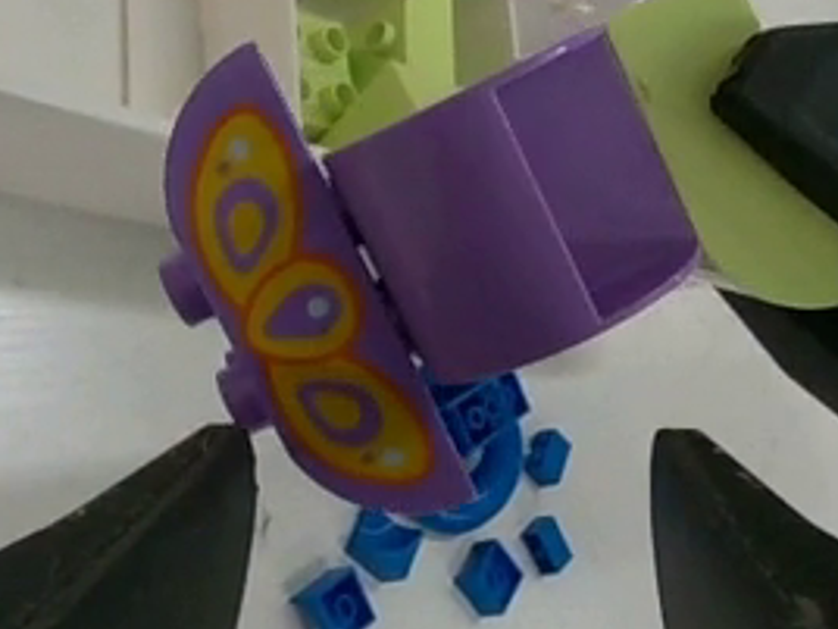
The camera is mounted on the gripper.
Swinging the camera left or right would put the lime-green lego near 770,242 farther from the centre of view. Which is it?
Answer: Left
If a robot wrongly reported which side of the lime-green lego near 770,242 the purple block near 520,217 is on, what did it report, right or left?
Answer: Right
